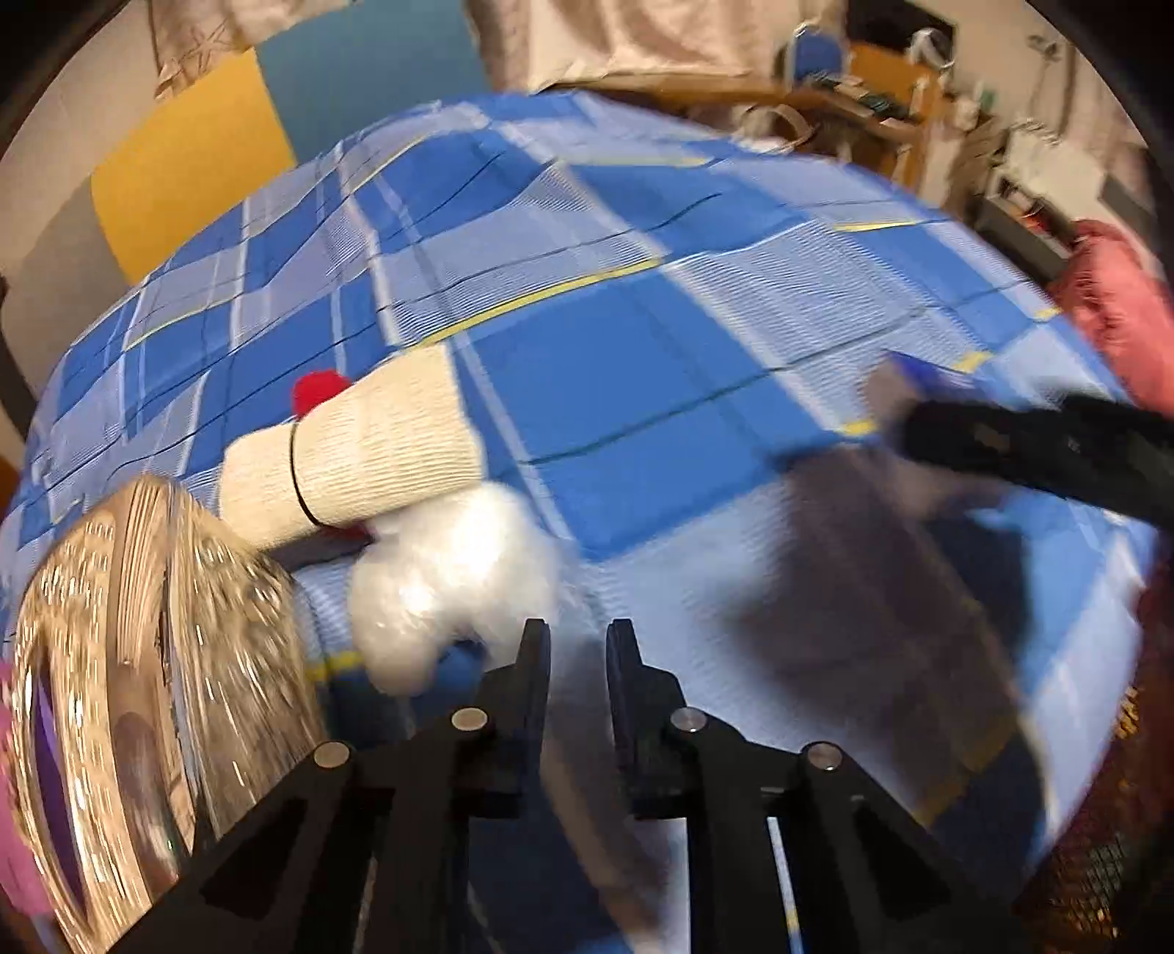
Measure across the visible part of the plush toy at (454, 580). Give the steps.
Physical size: about 4.8 cm
Edges: (428, 499), (476, 645)
Size in the image = sqrt((476 - 428)^2 + (645 - 499)^2) = 154 px
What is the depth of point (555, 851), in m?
0.112
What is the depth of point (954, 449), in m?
0.087
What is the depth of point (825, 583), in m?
0.148
